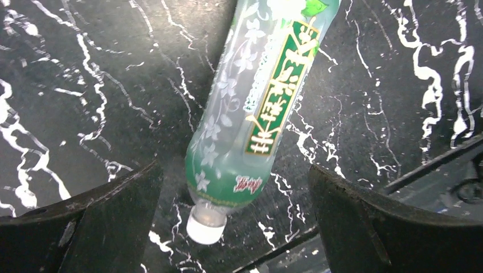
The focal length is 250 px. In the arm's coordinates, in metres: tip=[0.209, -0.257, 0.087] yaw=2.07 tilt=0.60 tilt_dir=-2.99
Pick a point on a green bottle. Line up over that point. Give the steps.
Green bottle: at (256, 102)
Going straight down, the gripper lands at: (231, 165)
Offset right in the picture ≈ 0.015 m
Offset up in the picture ≈ 0.038 m
Picture right, in the arm's axes = (cos(yaw), sin(yaw)) = (cos(2.07), sin(2.07)) = (-0.479, 0.878)
Picture up, in the arm's axes = (-sin(yaw), cos(yaw)) = (-0.878, -0.479)
Move = offset right · picture right + offset up · picture up = 0.015 · (-0.479, 0.878) + 0.038 · (-0.878, -0.479) = (-0.041, -0.005) m
Goal = tip + move = (0.209, -0.257) + (-0.041, -0.005) = (0.168, -0.262) m
Distance to move = √((-0.041)² + (-0.005)²) = 0.041 m
Lined up already (within 0.02 m)? 0.041 ≥ 0.02, so no
